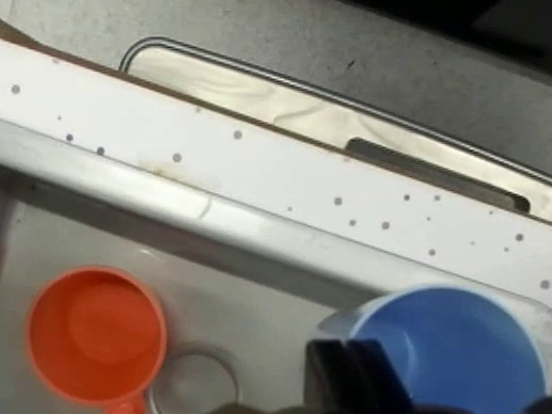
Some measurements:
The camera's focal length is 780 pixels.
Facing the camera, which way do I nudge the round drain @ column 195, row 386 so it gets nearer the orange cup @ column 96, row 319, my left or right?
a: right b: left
a
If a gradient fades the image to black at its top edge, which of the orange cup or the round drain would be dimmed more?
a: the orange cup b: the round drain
a
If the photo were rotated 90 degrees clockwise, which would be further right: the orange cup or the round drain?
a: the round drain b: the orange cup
b
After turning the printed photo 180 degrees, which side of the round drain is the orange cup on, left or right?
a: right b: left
a
